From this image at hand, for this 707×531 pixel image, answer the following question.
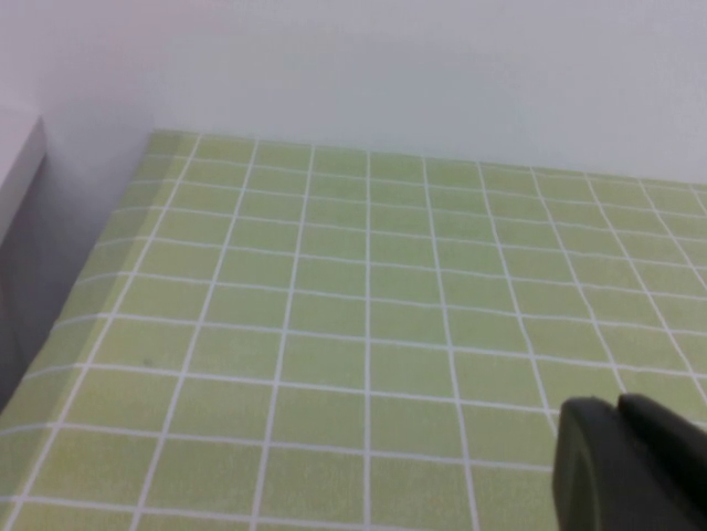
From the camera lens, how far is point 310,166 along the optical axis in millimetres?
566

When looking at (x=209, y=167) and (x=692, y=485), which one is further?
(x=209, y=167)

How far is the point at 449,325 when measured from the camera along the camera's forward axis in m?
0.422

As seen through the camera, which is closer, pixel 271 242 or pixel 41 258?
pixel 271 242

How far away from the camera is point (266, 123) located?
0.577m

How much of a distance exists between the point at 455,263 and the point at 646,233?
175mm

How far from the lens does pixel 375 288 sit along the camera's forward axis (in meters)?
0.443

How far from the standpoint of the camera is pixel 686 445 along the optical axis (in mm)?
92

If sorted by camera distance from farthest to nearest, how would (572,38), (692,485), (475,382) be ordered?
(572,38), (475,382), (692,485)

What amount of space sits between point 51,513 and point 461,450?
7.64 inches

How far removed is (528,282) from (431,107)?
0.189 meters

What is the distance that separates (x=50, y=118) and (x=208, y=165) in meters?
0.146

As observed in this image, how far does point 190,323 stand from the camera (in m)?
0.398

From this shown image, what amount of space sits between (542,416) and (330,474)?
0.124 m

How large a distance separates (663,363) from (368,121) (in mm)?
304

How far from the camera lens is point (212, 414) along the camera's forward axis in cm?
34.6

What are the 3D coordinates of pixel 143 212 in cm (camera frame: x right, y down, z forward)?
(-14.9, -4.9, 48.4)

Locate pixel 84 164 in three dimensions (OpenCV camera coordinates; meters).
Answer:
(-0.235, -0.103, 0.599)

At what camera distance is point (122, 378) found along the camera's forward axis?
358 millimetres

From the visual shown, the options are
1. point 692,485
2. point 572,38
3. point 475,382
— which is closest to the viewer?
point 692,485

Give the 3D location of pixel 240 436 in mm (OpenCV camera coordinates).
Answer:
(-55, 78, 336)

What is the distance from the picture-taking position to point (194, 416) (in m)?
0.343
